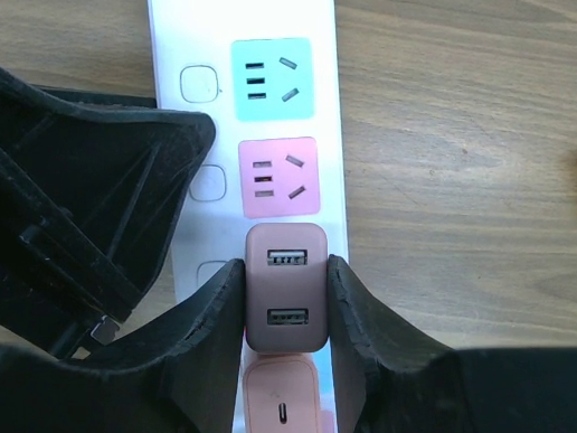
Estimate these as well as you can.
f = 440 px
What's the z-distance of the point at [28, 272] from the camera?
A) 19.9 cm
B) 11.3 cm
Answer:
B) 11.3 cm
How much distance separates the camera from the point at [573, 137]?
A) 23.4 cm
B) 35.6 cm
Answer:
A) 23.4 cm
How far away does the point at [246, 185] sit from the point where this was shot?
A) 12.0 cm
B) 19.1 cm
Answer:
B) 19.1 cm
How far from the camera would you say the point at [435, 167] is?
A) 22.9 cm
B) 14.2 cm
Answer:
A) 22.9 cm
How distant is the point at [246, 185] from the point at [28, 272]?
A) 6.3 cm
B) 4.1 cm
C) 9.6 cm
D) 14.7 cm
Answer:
C) 9.6 cm
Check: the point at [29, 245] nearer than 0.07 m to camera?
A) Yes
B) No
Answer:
B) No
